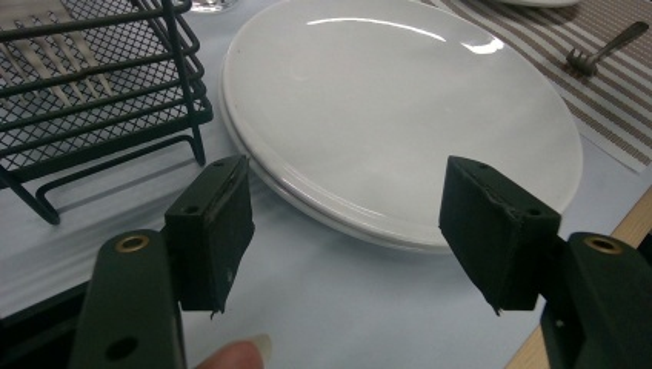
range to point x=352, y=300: 137 mm
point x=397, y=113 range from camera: 206 mm
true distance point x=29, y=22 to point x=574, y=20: 426 mm
